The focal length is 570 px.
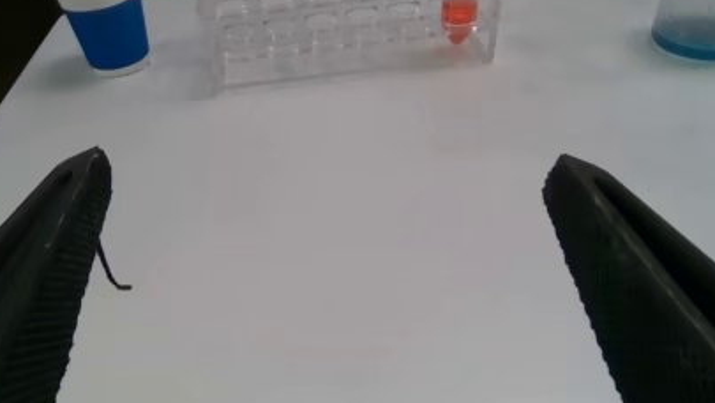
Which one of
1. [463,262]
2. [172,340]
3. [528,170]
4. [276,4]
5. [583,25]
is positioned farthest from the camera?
[583,25]

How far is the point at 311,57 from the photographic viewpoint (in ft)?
1.54

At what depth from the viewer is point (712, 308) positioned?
0.09 meters

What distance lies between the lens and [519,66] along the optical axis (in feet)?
1.58

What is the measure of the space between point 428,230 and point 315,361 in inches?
4.27

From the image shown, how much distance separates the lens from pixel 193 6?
2.009 feet

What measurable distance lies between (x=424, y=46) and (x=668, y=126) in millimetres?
184

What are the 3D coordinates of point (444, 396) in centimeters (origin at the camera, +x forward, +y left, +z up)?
(27.0, -3.8, -8.9)

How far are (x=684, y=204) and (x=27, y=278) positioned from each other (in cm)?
36.8

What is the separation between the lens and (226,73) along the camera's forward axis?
1.528 ft

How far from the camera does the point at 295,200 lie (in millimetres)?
370

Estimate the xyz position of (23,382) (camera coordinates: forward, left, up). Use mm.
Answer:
(74, 46, -25)

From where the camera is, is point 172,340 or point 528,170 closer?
point 172,340

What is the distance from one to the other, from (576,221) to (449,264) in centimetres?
21.3

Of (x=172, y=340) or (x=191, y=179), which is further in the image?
(x=191, y=179)

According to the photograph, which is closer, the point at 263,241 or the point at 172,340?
the point at 172,340

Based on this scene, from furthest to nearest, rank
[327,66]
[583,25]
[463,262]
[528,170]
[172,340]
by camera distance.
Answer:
[583,25] > [327,66] > [528,170] > [463,262] > [172,340]

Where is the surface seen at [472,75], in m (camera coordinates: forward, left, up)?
(0.474, -0.090, 0.101)

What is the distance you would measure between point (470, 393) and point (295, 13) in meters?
0.31

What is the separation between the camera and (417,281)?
0.32m

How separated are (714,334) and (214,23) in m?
0.43

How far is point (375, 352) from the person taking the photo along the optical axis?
11.28 inches

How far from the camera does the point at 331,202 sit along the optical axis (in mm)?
368
